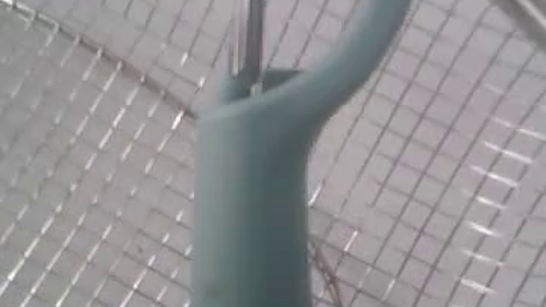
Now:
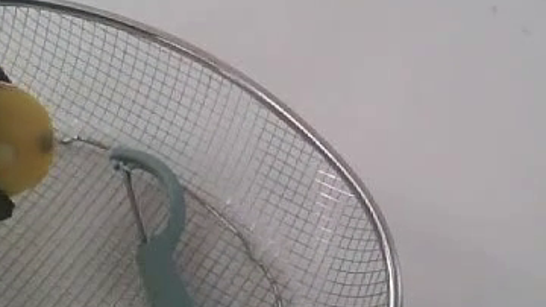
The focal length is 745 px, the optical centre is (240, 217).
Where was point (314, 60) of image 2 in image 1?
out of view
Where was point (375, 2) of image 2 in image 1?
out of view
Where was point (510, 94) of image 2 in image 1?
out of view
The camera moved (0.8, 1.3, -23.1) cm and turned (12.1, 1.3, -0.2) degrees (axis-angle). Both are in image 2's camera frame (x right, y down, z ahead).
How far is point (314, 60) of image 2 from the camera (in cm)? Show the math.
Same point in image 1: out of view, so can't triangulate
Estimated depth ≈ 48.8 cm
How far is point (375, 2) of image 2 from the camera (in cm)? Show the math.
Same point in image 1: out of view, so can't triangulate
Estimated depth ≈ 51.7 cm
